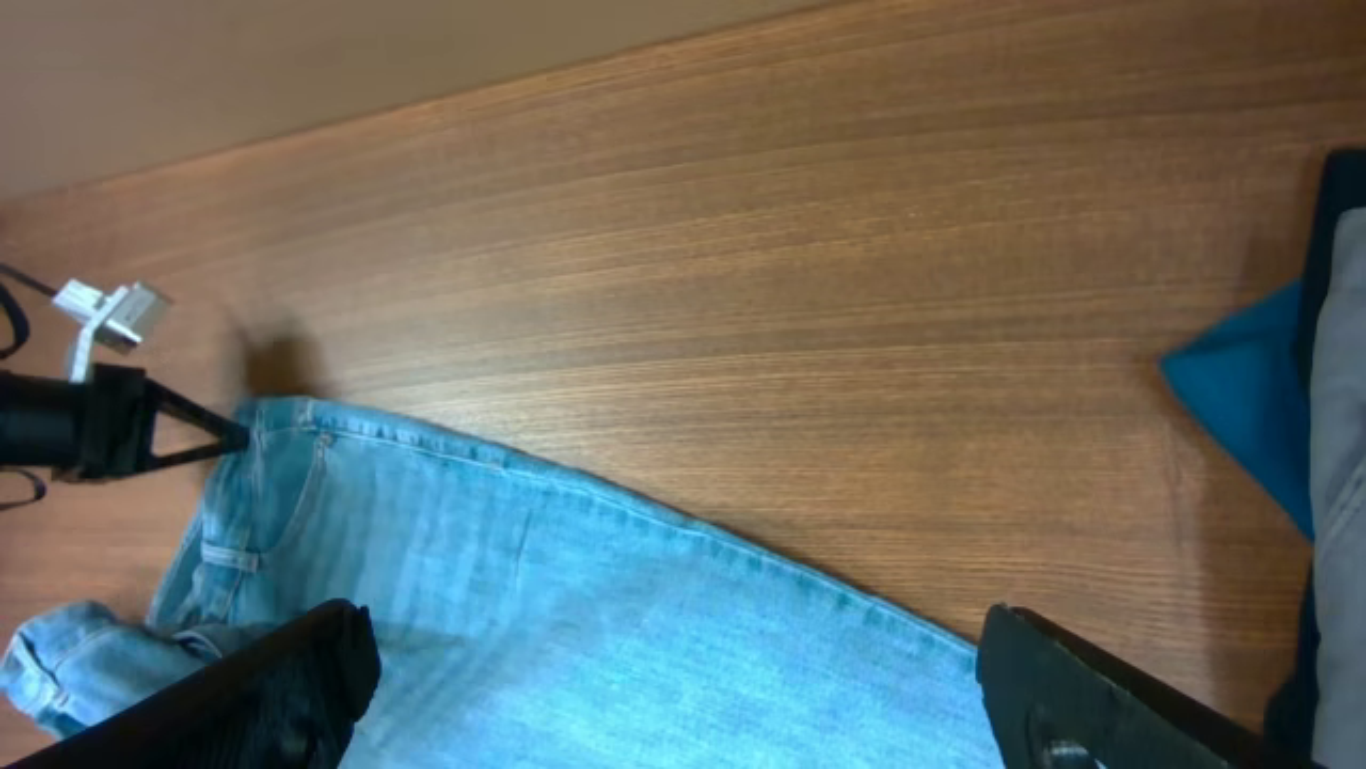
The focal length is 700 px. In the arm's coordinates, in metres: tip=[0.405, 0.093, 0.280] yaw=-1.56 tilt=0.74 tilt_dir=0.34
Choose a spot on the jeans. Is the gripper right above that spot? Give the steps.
Jeans: at (609, 639)
Where the gripper would land: (836, 587)
Error right in the picture ~ -0.128 m
Error up in the picture ~ -0.031 m
Picture right, in the arm's axes = (cos(yaw), sin(yaw)) = (cos(-1.56), sin(-1.56)) = (0.011, -1.000)
Picture up, in the arm's axes = (-sin(yaw), cos(yaw)) = (1.000, 0.011)
Move = error right * picture right + error up * picture up = -0.128 * (0.011, -1.000) + (-0.031) * (1.000, 0.011) = (-0.032, 0.128) m
Goal = tip + move = (0.405, 0.093) + (-0.032, 0.128) = (0.373, 0.221) m
Length of the move = sqrt((-0.032)**2 + 0.128**2) = 0.132 m
Lined up (within 0.02 m)? 0.132 >= 0.02, so no
